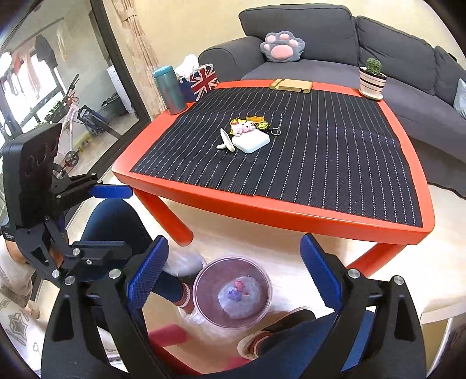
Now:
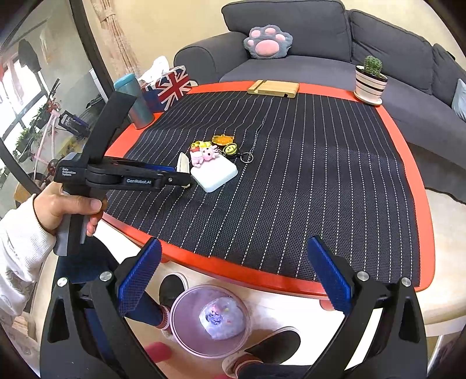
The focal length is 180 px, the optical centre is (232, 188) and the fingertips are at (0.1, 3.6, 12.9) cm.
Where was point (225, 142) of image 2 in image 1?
[257, 120]
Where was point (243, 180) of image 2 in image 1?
[274, 146]
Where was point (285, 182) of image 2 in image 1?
[306, 148]
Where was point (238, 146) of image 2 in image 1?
[268, 123]
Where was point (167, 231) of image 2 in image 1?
[214, 181]
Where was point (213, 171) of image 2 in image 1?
[251, 139]
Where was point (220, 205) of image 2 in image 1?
[258, 162]
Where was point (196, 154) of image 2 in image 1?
[236, 127]
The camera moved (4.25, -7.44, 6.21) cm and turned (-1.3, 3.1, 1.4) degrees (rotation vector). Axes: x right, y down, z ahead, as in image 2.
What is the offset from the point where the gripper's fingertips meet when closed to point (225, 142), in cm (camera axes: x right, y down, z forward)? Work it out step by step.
Same point in image 1: (257, 120)
Lens distortion: too large to triangulate
Estimated depth: about 29.6 cm
Right of the camera: about -1.3 cm
Down from the camera: about -7.8 cm
Offset = (right, down, depth) - fingertips = (-1.3, -7.8, 29.6) - (0.1, 3.6, 12.9) = (-1.4, -11.4, 16.7) cm
Is that point where the fingertips would close? no
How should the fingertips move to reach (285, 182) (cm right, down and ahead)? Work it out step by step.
Same point in image 1: (306, 148)
Lens distortion: too large to triangulate
Estimated depth: about 24.1 cm
Right of the camera = (x - centre x) * depth / focal length = (285 - 232) * 24.1 / 180 = 7.1 cm
Down from the camera = (y - centre y) * depth / focal length = (182 - 188) * 24.1 / 180 = -0.8 cm
Offset = (right, down, depth) - fingertips = (7.1, -0.8, 24.1) - (0.1, 3.6, 12.9) = (7.0, -4.4, 11.2) cm
Is that point where the fingertips would close? no
